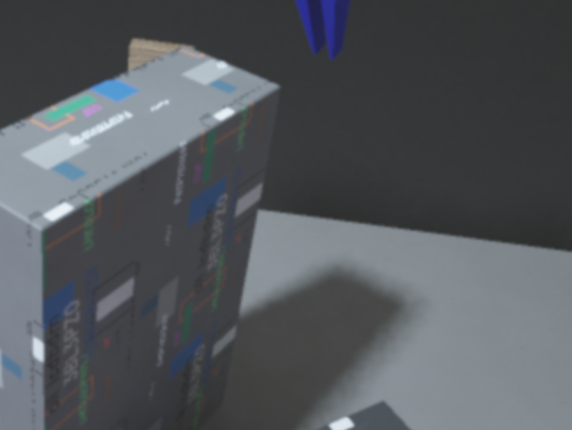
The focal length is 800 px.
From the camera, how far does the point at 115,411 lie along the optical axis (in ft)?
1.233

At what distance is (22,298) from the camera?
0.289 metres

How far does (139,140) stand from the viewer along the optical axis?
319 millimetres

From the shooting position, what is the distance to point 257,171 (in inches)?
15.66

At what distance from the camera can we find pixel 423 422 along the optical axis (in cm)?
53.0

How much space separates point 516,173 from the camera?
6.978 ft

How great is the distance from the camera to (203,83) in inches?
14.45

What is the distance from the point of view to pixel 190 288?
15.33 inches

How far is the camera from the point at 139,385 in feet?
1.270
